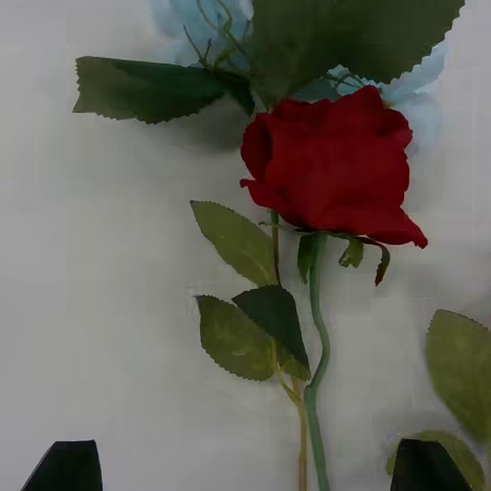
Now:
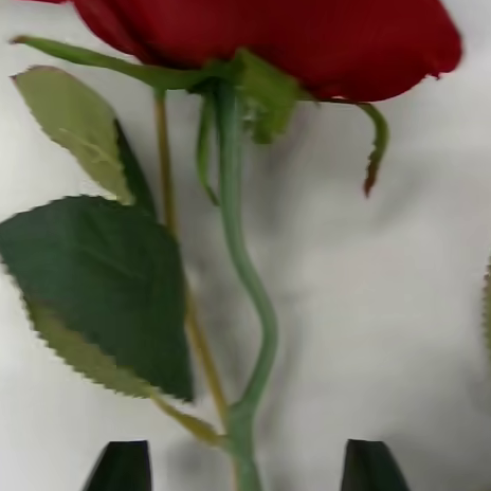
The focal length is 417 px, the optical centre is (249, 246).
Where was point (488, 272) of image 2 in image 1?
[429, 326]
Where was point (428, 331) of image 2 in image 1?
[400, 354]
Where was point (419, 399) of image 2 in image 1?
[394, 388]
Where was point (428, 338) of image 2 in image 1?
[400, 357]
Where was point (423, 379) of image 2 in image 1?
[397, 378]
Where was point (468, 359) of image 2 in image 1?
[418, 369]
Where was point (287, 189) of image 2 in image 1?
[334, 275]
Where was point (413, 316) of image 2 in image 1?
[393, 346]
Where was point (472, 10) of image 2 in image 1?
[431, 190]
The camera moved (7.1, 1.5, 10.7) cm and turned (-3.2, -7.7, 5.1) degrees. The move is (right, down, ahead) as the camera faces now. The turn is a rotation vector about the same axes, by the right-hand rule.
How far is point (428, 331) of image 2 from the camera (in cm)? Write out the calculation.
In image 1: (400, 354)
Lens distortion: small
Corrected for the turn = (400, 354) rotated by (3.2, 7.7, -5.1) degrees = (473, 318)
Shift in x = 473 - 428 = 45 px
Pixels from centre = 473 - 249 = 224 px
Depth = (focal length · move right - pixels from centre · move ahead) / shift = (417 · 7.1 - 224 · 10.7) / 45 = (2960.7 - 2396.8) / 45 = 563.9 / 45 = 12.5 cm
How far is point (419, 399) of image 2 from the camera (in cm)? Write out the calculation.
In image 1: (394, 388)
Lens distortion: small
Corrected for the turn = (394, 388) rotated by (3.2, 7.7, -5.1) degrees = (469, 354)
Shift in x = 469 - 419 = 50 px
Pixels from centre = 469 - 249 = 220 px
Depth = (focal length · move right - pixels from centre · move ahead) / shift = (417 · 7.1 - 220 · 10.7) / 50 = (2960.7 - 2354) / 50 = 606.7 / 50 = 12.1 cm
